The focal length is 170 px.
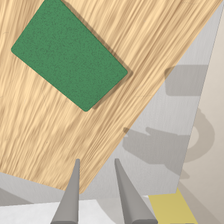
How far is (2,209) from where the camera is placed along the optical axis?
529mm

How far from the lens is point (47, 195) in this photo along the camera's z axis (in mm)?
319

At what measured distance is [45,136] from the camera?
0.823ft

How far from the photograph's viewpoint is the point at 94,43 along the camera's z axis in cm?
17.6

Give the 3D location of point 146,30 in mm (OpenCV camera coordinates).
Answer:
(39, -96, 202)

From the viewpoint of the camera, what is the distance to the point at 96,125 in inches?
10.04

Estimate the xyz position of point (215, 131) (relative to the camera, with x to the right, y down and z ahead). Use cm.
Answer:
(82.9, 15.7, 149.7)

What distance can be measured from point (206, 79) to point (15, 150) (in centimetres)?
131.5

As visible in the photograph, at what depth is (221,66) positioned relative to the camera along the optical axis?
1.226 m

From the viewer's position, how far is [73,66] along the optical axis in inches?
7.26

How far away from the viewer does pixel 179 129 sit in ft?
0.926

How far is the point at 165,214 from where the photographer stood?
4.123ft

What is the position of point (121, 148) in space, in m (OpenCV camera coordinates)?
(0.014, 0.062, 0.285)
